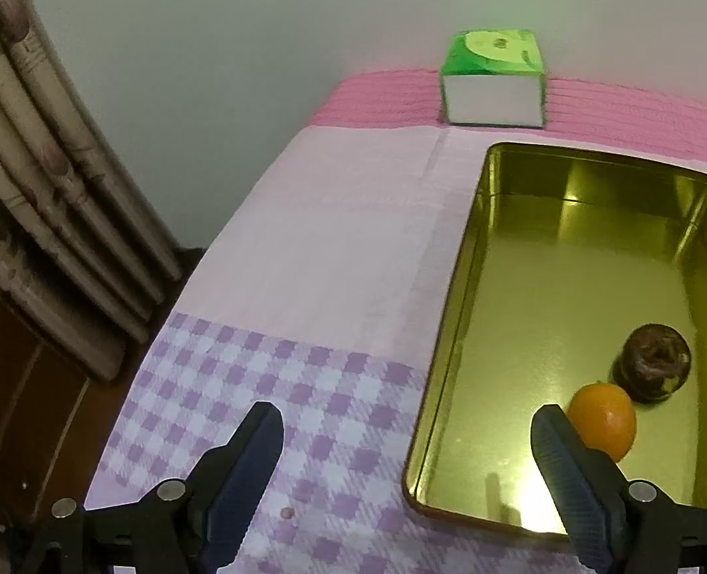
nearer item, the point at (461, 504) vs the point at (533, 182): point at (461, 504)
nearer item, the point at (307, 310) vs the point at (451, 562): point at (451, 562)
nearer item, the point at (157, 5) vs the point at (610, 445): point at (610, 445)
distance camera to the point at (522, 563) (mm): 143
